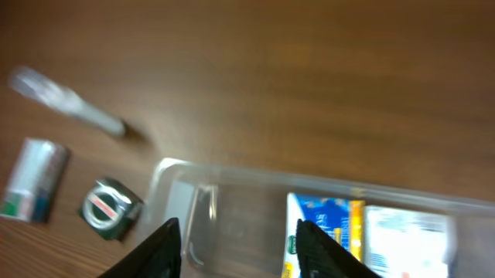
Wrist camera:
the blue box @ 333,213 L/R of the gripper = right
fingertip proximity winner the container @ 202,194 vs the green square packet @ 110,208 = the container
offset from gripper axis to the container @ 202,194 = left by 0.060 m / down by 0.142 m
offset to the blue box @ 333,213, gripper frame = right by 0.096 m / down by 0.117 m / forward by 0.142 m
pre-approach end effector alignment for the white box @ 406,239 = right by 0.159 m / down by 0.123 m
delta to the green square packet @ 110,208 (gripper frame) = left by 0.183 m / down by 0.156 m / forward by 0.195 m
